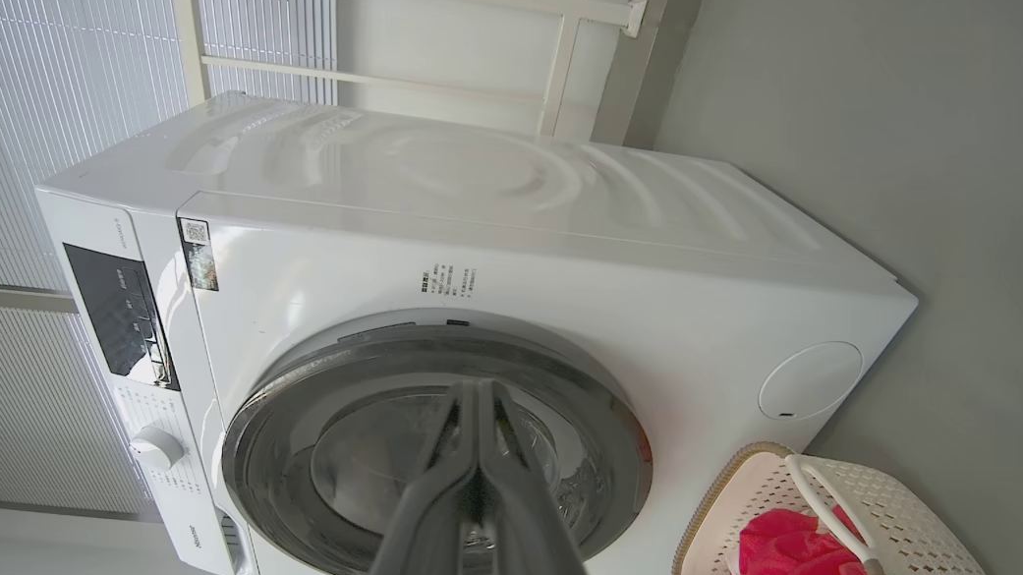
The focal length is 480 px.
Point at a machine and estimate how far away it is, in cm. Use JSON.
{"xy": [522, 259], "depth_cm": 40.3}
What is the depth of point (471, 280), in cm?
41.6
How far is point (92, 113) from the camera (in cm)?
106.3
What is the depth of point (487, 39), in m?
1.05
